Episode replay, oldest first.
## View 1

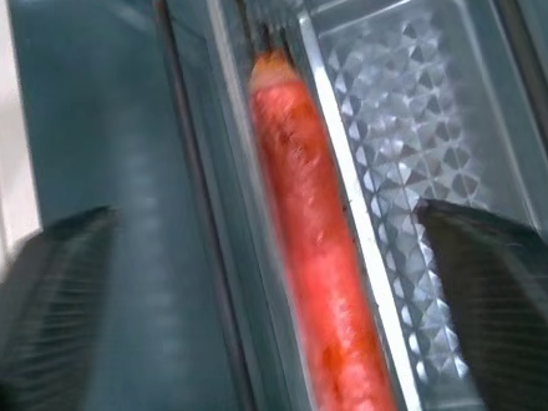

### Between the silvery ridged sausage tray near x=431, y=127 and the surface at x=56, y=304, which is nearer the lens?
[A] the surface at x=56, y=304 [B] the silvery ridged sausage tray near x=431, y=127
A

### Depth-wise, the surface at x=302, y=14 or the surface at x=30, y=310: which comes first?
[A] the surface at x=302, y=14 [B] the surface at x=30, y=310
B

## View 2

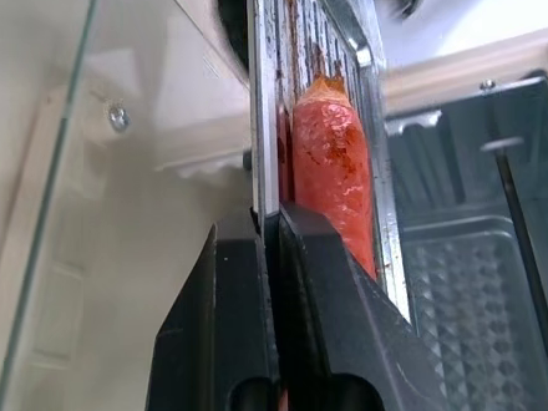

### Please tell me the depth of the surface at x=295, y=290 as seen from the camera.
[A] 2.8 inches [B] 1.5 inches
A

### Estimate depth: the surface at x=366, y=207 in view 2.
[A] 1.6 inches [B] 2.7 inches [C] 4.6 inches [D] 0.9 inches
C

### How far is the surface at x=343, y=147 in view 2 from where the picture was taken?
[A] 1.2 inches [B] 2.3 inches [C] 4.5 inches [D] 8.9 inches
C

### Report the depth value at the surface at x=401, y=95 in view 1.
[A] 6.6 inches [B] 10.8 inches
B

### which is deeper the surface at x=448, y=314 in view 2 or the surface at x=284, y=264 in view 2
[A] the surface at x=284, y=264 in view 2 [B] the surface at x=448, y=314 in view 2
B

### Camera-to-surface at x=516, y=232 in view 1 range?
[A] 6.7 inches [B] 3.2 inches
B

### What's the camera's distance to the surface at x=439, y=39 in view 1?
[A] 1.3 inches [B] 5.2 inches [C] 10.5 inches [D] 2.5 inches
C

